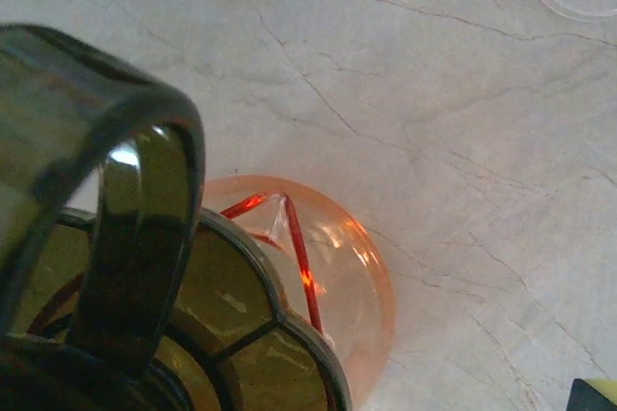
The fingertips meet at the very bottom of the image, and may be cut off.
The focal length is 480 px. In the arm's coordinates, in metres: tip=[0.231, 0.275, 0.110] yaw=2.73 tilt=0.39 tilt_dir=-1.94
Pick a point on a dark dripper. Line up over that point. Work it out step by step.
Dark dripper: at (247, 393)
Spot straight below the gripper: (361, 295)
Error right in the picture ≈ -0.023 m
Error up in the picture ≈ 0.000 m
Picture right, in the arm's axes = (cos(yaw), sin(yaw)) = (cos(2.73), sin(2.73)) = (-0.916, 0.400)
Picture up, in the arm's axes = (-sin(yaw), cos(yaw)) = (-0.400, -0.916)
Move = error right × picture right + error up × picture up = -0.023 × (-0.916, 0.400) + 0.000 × (-0.400, -0.916) = (0.021, -0.009) m
New position = tip + move = (0.231, 0.275) + (0.021, -0.009) = (0.252, 0.266) m
Distance to move = √(0.021² + (-0.009)²) = 0.023 m
Lined up before the move (within 0.02 m)? 0.023 ≥ 0.02, so no
